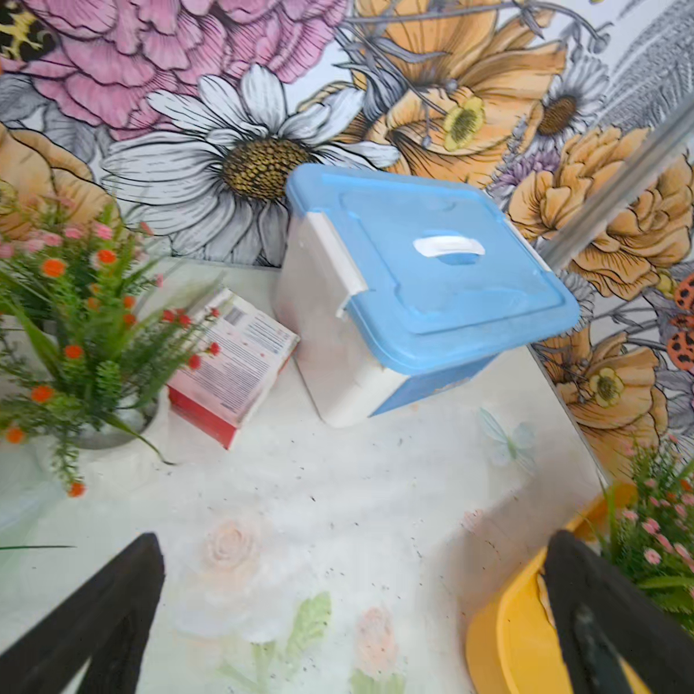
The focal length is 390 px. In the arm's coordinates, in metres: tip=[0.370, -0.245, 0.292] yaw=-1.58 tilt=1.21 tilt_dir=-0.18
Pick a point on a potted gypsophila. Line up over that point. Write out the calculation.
Potted gypsophila: at (72, 280)
Where the gripper would land: (203, 644)
Offset right in the image ~ -0.138 m
Offset up in the image ~ 0.160 m
Image right, in the arm's axes = (cos(yaw), sin(yaw)) = (cos(-1.58), sin(-1.58)) = (-0.009, -1.000)
Image up, in the arm's axes = (-sin(yaw), cos(yaw)) = (1.000, -0.009)
Move = offset right * image right + offset up * image up = -0.138 * (-0.009, -1.000) + 0.160 * (1.000, -0.009) = (0.161, 0.137) m
Target = tip + move = (0.370, -0.245) + (0.161, 0.137) = (0.531, -0.108) m
Length of the move = sqrt(0.161**2 + 0.137**2) = 0.211 m
Already lined up (within 0.02 m)? 0.211 >= 0.02, so no
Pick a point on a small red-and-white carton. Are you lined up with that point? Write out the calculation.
Small red-and-white carton: at (218, 391)
Where the gripper would land: (203, 644)
Offset right in the image ~ -0.035 m (measured parallel to the ground, though from here the point appears right of the landing spot)
Offset up in the image ~ 0.178 m
Image right, in the arm's axes = (cos(yaw), sin(yaw)) = (cos(-1.58), sin(-1.58)) = (-0.009, -1.000)
Image up, in the arm's axes = (-sin(yaw), cos(yaw)) = (1.000, -0.009)
Move = offset right * image right + offset up * image up = -0.035 * (-0.009, -1.000) + 0.178 * (1.000, -0.009) = (0.178, 0.033) m
Target = tip + move = (0.370, -0.245) + (0.178, 0.033) = (0.548, -0.212) m
Length of the move = sqrt(0.178**2 + 0.033**2) = 0.181 m
Lined up (within 0.02 m)? 0.181 >= 0.02, so no
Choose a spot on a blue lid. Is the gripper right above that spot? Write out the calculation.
Blue lid: at (454, 305)
Where the gripper would land: (203, 644)
Offset right in the image ~ 0.151 m
Offset up in the image ~ 0.240 m
Image right, in the arm's axes = (cos(yaw), sin(yaw)) = (cos(-1.58), sin(-1.58)) = (-0.009, -1.000)
Image up, in the arm's axes = (-sin(yaw), cos(yaw)) = (1.000, -0.009)
Move = offset right * image right + offset up * image up = 0.151 * (-0.009, -1.000) + 0.240 * (1.000, -0.009) = (0.239, -0.153) m
Target = tip + move = (0.370, -0.245) + (0.239, -0.153) = (0.609, -0.398) m
Length of the move = sqrt(0.239**2 + (-0.153)**2) = 0.284 m
Lined up (within 0.02 m)? 0.284 >= 0.02, so no
